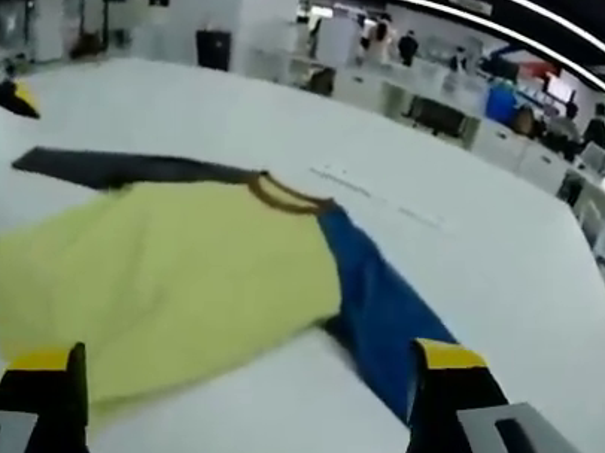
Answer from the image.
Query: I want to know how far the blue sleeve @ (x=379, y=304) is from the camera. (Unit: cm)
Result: 32.4 cm
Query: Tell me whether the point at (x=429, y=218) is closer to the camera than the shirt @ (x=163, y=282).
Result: no
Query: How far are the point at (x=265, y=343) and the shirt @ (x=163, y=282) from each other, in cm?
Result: 11.6 cm
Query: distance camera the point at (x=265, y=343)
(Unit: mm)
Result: 258 mm
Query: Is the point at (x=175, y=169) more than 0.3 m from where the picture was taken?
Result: yes
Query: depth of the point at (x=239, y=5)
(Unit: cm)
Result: 232.5 cm
